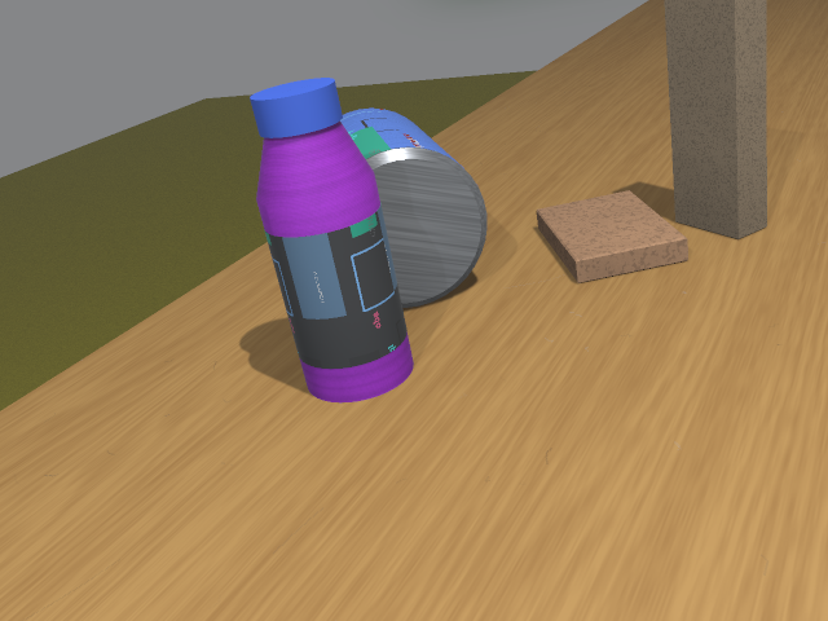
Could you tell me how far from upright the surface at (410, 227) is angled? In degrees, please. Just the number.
0

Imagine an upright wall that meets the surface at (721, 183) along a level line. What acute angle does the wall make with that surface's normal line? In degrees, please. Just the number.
90

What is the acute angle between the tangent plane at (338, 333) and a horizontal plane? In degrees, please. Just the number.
90

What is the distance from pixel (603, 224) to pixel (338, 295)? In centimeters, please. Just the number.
16.2

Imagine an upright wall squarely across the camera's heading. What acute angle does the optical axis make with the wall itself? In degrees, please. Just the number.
65

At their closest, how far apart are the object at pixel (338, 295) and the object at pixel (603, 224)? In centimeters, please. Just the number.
8.7

